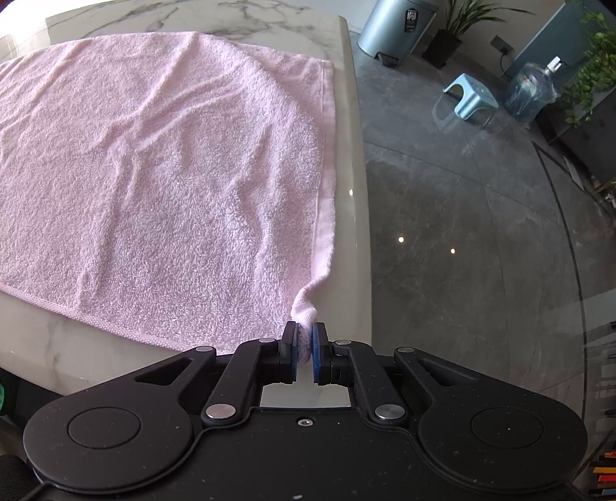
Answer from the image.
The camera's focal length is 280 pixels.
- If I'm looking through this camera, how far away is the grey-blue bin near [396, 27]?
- Approximately 34.6 inches.
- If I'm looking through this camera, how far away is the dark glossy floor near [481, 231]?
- Approximately 33.6 inches.
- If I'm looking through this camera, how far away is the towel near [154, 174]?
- Approximately 7.6 inches.
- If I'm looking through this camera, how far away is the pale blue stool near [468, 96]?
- Approximately 39.1 inches.
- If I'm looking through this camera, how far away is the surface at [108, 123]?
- Approximately 7.7 inches.
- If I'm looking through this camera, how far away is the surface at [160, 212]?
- Approximately 7.3 inches.
